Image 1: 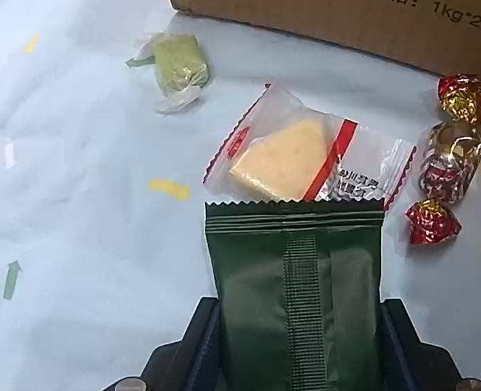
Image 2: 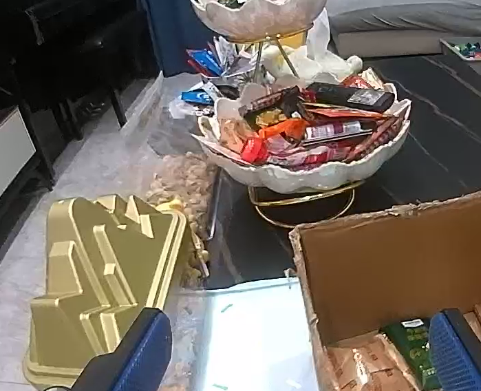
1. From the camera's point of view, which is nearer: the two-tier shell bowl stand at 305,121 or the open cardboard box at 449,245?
the open cardboard box
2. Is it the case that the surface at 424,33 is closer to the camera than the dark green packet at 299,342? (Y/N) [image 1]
N
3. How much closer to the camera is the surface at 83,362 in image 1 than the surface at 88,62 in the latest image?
1.701 metres
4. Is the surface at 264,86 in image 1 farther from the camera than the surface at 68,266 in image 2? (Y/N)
N
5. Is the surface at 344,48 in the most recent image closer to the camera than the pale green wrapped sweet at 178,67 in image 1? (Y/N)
N
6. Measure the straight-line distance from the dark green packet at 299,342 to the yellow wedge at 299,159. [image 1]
approximately 0.056 metres
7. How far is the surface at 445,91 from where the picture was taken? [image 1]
approximately 0.128 metres
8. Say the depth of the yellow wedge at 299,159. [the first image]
approximately 0.131 metres
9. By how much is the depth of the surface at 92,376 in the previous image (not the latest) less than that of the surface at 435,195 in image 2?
0.406 metres
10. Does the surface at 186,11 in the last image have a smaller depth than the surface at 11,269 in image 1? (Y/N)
N
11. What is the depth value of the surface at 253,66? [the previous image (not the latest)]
approximately 0.157 metres
